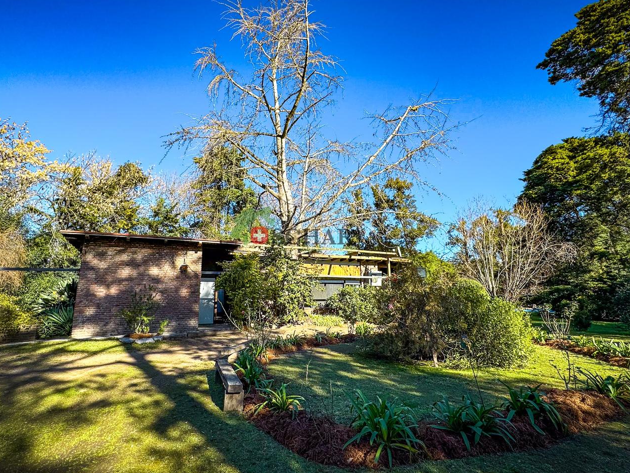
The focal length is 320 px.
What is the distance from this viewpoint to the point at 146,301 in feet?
31.9

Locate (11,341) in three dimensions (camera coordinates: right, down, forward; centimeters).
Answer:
(-914, 314, 890)

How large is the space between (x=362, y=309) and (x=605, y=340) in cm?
641

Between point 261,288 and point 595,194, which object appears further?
point 595,194

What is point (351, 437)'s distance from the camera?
10.6 feet

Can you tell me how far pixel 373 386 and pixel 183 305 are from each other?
24.4ft

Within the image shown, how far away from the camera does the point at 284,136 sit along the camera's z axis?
1137cm

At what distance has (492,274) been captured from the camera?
39.3 feet

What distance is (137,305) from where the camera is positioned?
9.52 m

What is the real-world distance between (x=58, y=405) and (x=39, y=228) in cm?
1613

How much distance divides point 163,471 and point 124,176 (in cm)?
2049

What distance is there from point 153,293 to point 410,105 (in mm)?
10308

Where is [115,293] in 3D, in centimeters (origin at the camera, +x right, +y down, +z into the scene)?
(-630, 176, 949)

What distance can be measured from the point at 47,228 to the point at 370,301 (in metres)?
17.5

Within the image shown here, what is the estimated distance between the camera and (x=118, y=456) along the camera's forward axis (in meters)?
2.99

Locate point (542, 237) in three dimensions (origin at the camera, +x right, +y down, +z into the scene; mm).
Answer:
(11313, 30, 16842)

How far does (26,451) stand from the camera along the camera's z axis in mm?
3008

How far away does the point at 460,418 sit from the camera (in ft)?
11.6

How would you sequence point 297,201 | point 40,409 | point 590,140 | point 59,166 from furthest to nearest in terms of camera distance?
point 590,140 > point 59,166 > point 297,201 > point 40,409

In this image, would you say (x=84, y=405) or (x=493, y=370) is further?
(x=493, y=370)

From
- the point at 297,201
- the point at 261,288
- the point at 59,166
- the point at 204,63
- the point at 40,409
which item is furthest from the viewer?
the point at 59,166

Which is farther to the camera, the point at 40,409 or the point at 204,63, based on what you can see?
the point at 204,63

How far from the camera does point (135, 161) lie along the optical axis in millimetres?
19849
